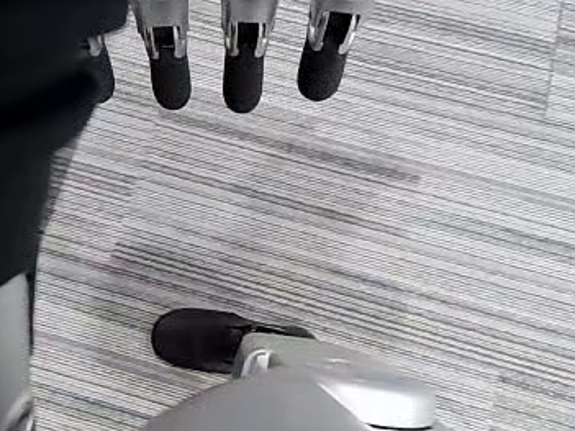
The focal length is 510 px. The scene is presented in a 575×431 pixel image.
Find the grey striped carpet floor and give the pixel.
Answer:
(559, 169)

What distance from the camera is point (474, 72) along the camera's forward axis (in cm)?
69.0

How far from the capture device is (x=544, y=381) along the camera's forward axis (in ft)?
2.02

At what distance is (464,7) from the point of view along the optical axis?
709mm

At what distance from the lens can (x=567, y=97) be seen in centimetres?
69.9

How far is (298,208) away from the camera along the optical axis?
2.035ft

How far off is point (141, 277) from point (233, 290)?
4.24 inches

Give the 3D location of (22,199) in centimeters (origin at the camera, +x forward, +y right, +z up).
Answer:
(6.1, -3.3, 0.2)

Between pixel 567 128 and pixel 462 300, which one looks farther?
pixel 567 128

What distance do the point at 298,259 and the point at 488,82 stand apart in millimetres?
327

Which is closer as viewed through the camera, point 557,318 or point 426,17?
point 557,318

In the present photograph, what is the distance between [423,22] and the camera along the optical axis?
0.70m

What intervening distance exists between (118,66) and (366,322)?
1.420ft

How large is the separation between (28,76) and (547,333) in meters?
0.67

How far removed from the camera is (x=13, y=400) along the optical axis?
0.08 metres

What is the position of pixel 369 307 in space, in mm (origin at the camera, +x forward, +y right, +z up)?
(606, 91, -105)

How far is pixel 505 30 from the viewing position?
70.9cm

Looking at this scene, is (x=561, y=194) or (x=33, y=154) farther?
(x=561, y=194)
